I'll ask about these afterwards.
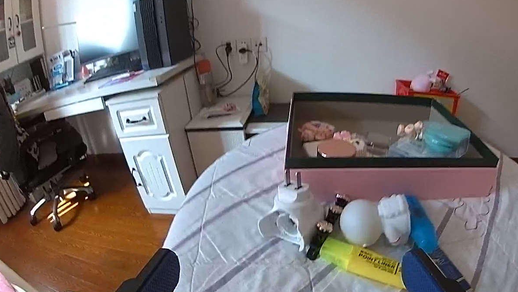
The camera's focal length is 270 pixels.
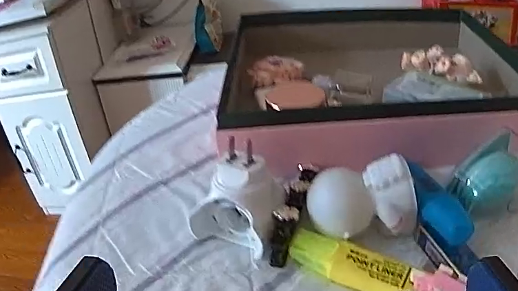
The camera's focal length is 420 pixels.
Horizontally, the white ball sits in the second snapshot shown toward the right.
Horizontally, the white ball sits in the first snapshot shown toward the right.
